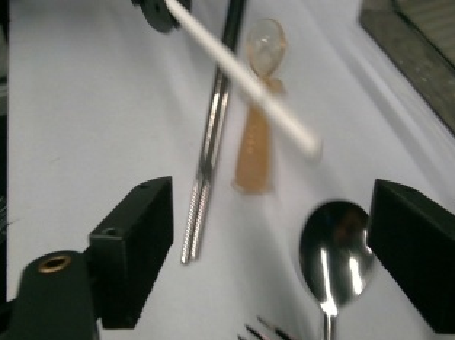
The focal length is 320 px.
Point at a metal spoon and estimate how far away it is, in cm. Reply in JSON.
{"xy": [335, 255], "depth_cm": 14.8}
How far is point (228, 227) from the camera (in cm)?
17.0
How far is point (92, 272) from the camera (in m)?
0.066
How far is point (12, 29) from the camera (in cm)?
26.3
